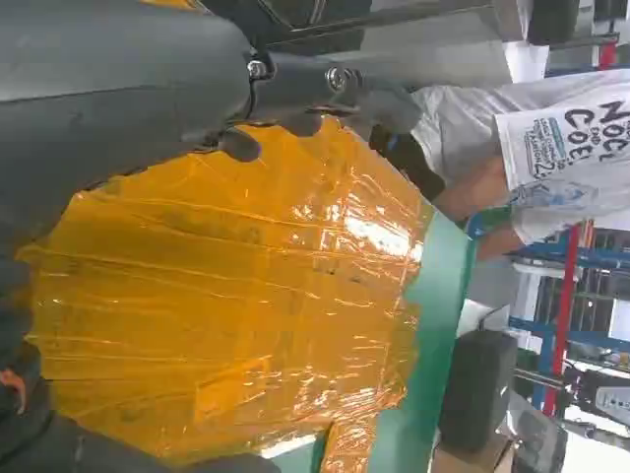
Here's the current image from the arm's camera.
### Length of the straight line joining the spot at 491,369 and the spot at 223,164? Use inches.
29.9in.

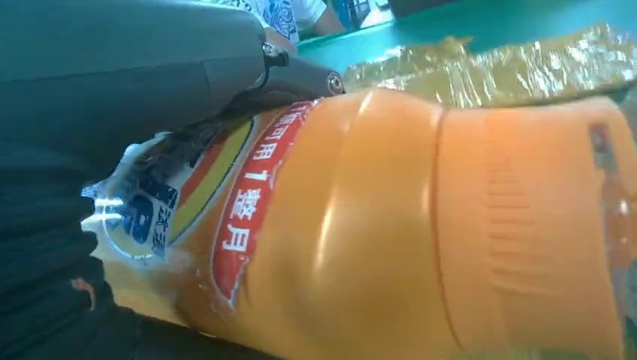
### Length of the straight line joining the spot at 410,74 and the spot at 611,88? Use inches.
7.3in.

